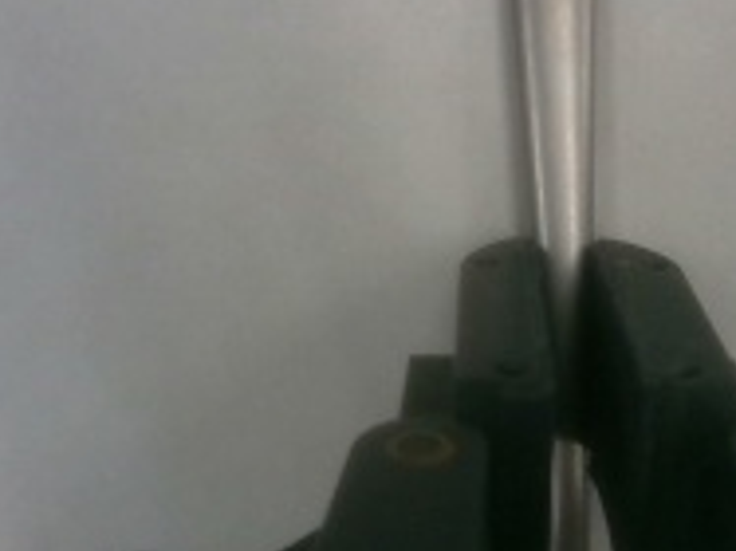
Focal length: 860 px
<question>Would you say the spot at column 619, row 375 is behind the metal utensil near column 549, row 17, depth-wise, from the camera's view?</question>
<answer>Nope.</answer>
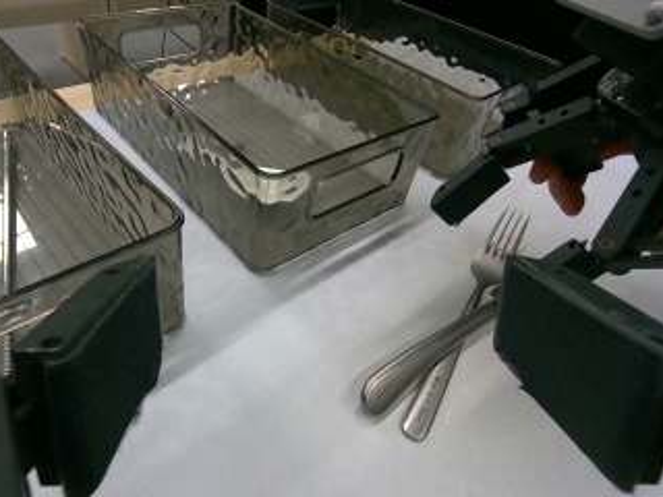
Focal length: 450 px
<question>Would you say the rods near column 9, row 208 is behind the spot at column 400, row 452, depth-wise, from the camera's view?</question>
<answer>Yep.</answer>
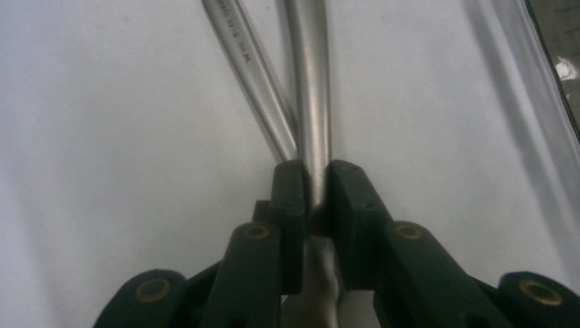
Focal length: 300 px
<question>Would you say the wider handle near column 311, row 103 is behind the thinner handle near column 252, row 73, depth-wise, from the camera's view?</question>
<answer>Nope.</answer>
